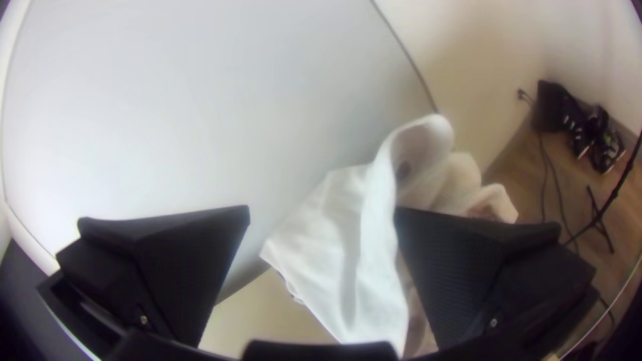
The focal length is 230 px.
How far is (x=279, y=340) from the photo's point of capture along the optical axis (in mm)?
344

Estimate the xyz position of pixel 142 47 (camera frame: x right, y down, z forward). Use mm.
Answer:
(-398, -235, 351)

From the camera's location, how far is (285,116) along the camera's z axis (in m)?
0.540

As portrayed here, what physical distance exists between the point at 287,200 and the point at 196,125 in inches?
12.70

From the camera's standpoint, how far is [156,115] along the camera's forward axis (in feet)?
1.397

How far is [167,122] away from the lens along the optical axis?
44.2 cm

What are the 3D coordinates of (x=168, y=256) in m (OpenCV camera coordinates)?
(-0.043, 0.029, 0.049)

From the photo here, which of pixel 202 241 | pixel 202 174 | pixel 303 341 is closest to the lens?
pixel 202 241

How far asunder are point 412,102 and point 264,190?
1.652 feet

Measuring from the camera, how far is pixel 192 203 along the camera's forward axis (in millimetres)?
542

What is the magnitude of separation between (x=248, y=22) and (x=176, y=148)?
0.335 metres

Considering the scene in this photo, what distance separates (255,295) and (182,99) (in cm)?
49.5

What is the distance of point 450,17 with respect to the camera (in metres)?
0.423

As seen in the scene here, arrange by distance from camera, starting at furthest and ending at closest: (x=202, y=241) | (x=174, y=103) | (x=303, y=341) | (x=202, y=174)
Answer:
(x=202, y=174), (x=174, y=103), (x=303, y=341), (x=202, y=241)

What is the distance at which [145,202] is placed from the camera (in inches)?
19.45

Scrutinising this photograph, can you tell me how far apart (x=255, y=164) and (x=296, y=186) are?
13.5 centimetres

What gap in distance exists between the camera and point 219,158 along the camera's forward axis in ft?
1.714

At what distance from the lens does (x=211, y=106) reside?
18.42 inches

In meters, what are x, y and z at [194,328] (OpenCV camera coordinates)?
(-0.043, 0.060, 0.052)

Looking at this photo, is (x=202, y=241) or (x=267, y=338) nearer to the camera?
(x=202, y=241)

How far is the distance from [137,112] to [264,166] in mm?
357

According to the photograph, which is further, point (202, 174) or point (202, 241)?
point (202, 174)

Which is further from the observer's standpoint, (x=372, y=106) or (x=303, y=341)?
(x=372, y=106)
